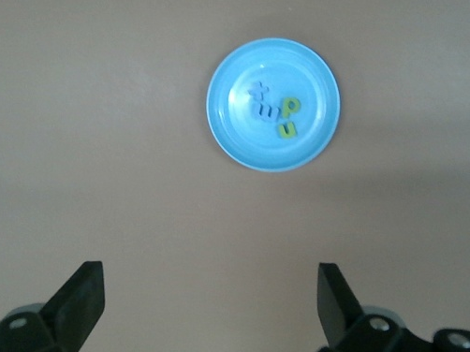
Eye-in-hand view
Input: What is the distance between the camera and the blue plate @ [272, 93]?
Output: 0.563 metres
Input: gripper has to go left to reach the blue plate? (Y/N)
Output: N
